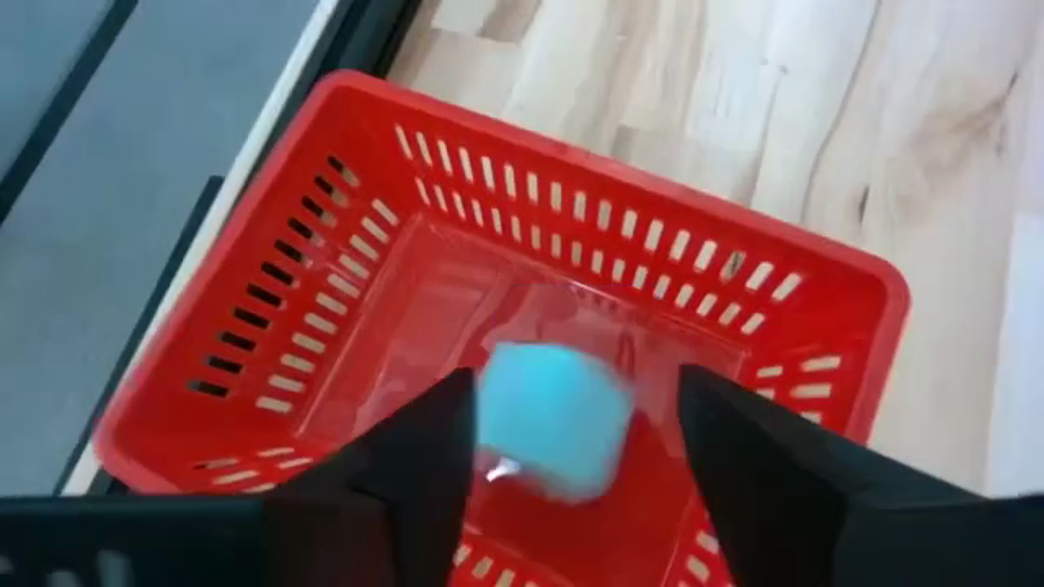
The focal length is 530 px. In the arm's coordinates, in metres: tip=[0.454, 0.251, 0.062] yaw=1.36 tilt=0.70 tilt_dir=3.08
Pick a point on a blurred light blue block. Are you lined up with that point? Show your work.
Blurred light blue block: pixel (553, 414)
Where the gripper would land, going straight down: (582, 413)
Gap right in the image ~ -0.008 m
Gap up in the image ~ -0.001 m
Image right, in the arm's axes = (cos(yaw), sin(yaw)) = (cos(1.36), sin(1.36)) = (0.209, 0.978)
Image up, in the arm's axes = (-sin(yaw), cos(yaw)) = (-0.978, 0.209)
Move = gap right * image right + gap up * image up = -0.008 * (0.209, 0.978) + (-0.001) * (-0.978, 0.209) = (-0.001, -0.008) m
Target = tip + move = (0.454, 0.251) + (-0.001, -0.008) = (0.453, 0.243) m
Length of the move = sqrt((-0.001)**2 + (-0.008)**2) = 0.008 m
Lined up (within 0.02 m)? 0.008 < 0.02, so yes
